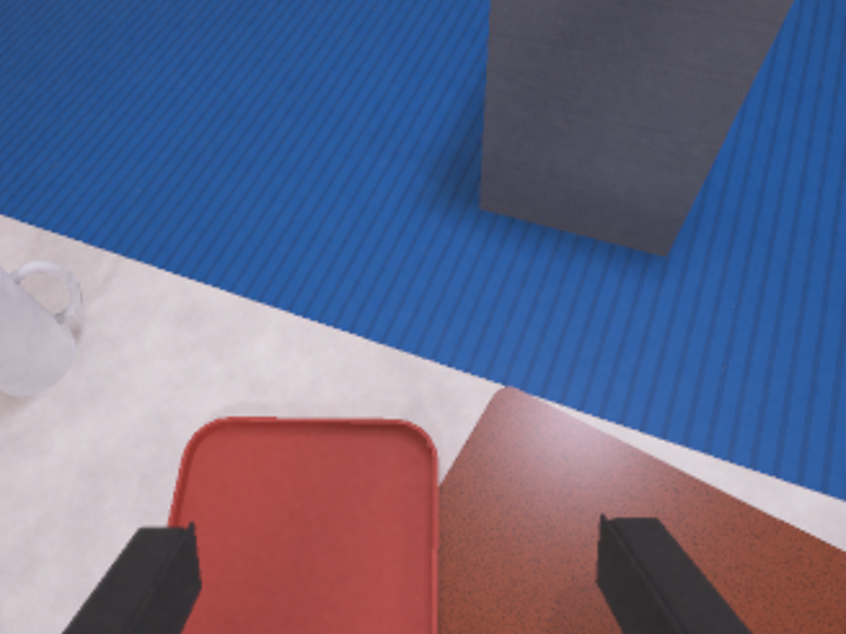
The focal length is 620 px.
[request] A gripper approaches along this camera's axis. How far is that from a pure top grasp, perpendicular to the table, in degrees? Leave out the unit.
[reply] 32
